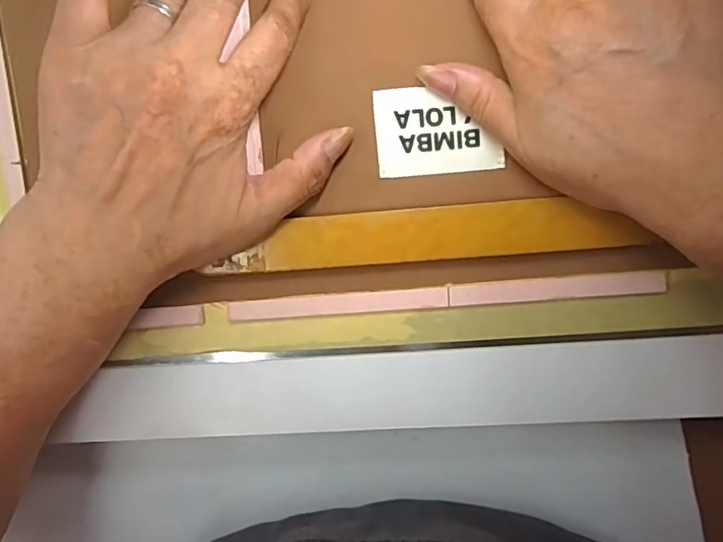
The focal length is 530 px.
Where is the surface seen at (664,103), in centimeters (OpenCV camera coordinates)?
(10.4, -5.7, 18.4)

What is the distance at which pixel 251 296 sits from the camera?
265 millimetres

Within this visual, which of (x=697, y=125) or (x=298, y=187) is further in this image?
(x=298, y=187)

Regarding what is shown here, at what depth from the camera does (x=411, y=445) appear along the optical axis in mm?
292

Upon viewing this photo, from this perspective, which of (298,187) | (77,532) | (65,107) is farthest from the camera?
(77,532)

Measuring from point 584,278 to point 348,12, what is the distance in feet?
0.546

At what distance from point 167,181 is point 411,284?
120mm

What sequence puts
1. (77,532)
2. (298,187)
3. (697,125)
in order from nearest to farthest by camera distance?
(697,125) < (298,187) < (77,532)

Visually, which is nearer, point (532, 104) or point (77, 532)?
point (532, 104)

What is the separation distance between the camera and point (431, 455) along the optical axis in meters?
0.292

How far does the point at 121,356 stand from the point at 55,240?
0.089 metres

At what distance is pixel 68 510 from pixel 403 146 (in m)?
0.284

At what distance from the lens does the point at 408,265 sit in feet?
0.840

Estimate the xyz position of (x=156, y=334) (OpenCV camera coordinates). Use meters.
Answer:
(-0.105, 0.033, 0.271)

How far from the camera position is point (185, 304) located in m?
0.267

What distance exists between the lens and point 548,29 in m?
0.197

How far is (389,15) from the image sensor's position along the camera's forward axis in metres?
0.242

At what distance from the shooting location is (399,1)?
0.240 metres

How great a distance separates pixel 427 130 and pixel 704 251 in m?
0.125

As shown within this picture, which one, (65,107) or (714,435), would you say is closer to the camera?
(65,107)

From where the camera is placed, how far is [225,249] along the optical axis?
238 mm

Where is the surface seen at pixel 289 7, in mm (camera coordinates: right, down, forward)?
(-31, -113, 228)

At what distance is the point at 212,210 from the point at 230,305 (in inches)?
2.35
